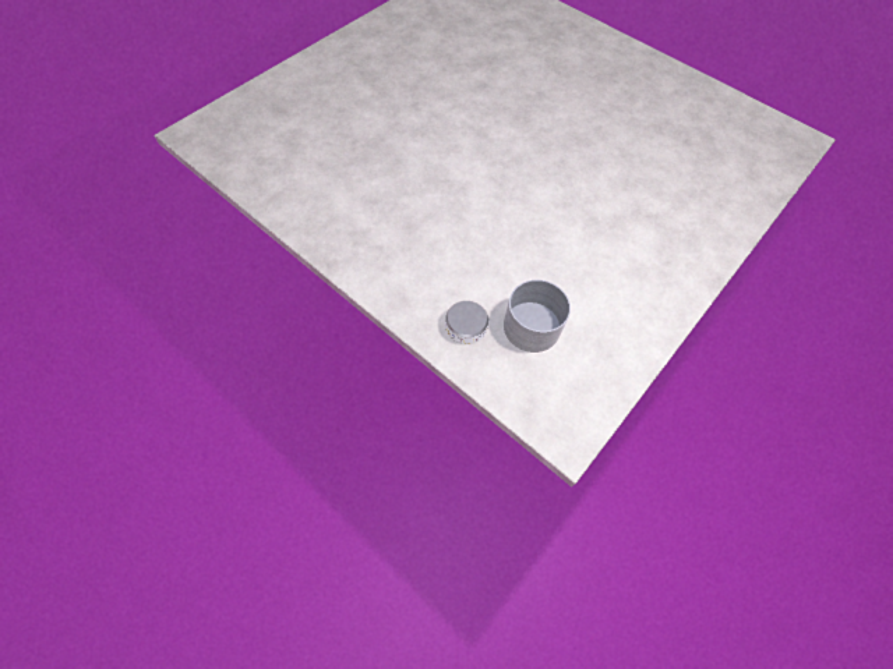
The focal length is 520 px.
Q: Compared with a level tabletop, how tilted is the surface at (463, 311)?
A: approximately 0 degrees
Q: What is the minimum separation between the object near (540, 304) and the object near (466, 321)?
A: approximately 33 mm
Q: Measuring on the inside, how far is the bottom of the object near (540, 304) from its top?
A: approximately 79 mm
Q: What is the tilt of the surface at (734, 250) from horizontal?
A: approximately 0 degrees
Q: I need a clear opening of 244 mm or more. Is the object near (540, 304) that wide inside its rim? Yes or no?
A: no
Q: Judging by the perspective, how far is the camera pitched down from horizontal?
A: approximately 61 degrees
